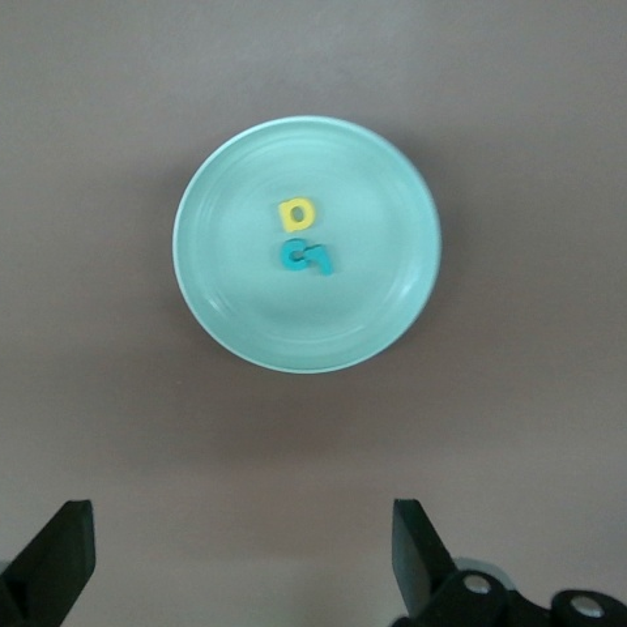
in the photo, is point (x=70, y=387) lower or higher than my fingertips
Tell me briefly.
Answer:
Point (x=70, y=387) is higher in the photo.
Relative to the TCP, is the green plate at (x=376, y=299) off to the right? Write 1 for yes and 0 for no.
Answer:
1
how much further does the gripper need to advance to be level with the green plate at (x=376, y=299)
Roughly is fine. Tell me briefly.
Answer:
Around 25 centimeters forward.
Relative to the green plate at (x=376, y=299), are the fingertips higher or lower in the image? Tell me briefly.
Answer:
In the image, the fingertips appear lower than the green plate at (x=376, y=299).
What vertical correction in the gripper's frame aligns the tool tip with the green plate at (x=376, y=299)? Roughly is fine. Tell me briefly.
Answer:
Move the gripper 6 centimeters up.
